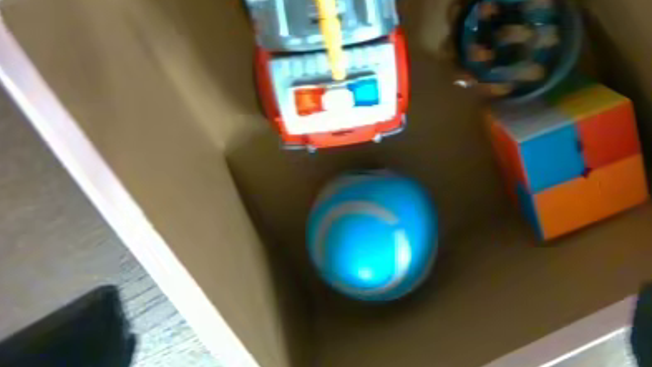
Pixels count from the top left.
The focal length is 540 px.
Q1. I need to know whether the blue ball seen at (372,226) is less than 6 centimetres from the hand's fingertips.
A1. no

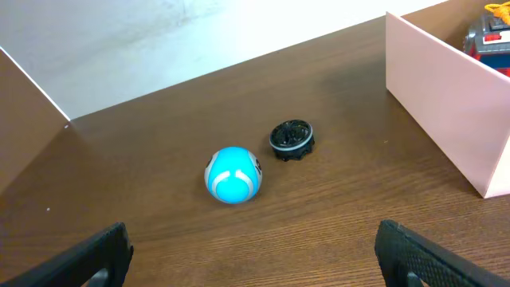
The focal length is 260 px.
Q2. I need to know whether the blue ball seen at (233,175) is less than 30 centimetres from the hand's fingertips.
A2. yes

